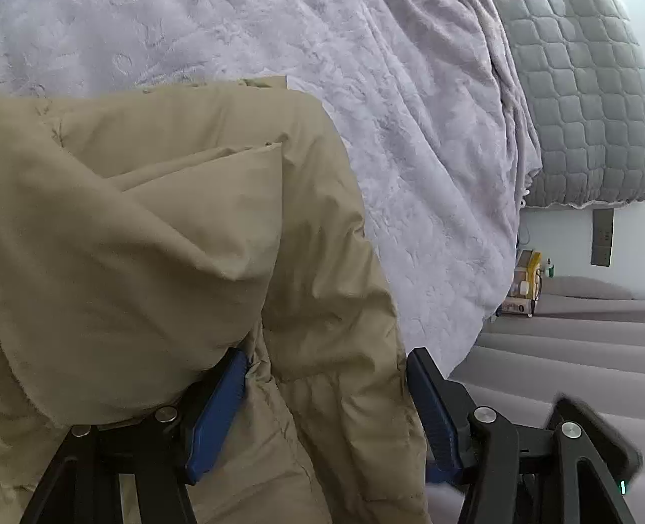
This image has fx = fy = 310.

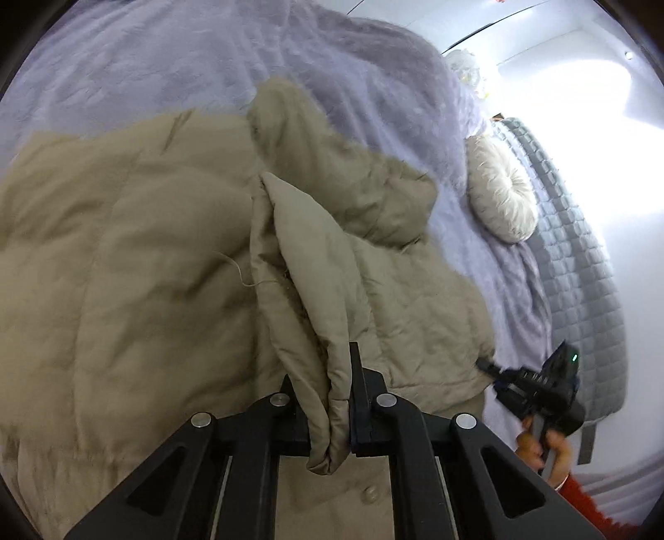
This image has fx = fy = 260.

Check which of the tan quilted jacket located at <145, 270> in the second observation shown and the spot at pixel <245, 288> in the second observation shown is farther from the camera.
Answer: the spot at pixel <245, 288> in the second observation shown
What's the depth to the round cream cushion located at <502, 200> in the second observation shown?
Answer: 56.0 cm
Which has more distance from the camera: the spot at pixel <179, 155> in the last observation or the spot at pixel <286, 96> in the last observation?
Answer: the spot at pixel <286, 96> in the last observation
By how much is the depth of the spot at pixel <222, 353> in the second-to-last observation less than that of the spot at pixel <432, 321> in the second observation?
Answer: 13.6 cm
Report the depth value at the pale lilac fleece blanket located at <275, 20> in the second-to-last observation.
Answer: 21.7 cm
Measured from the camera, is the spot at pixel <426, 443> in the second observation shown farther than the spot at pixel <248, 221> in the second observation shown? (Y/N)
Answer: N
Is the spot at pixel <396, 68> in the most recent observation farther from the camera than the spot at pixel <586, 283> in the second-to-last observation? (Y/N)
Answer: N
